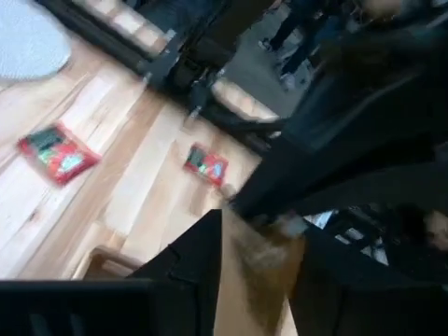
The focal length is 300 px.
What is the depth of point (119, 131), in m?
0.461
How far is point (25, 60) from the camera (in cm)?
42.6
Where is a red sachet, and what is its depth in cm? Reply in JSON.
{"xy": [49, 147], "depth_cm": 37.9}
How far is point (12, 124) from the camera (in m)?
0.370
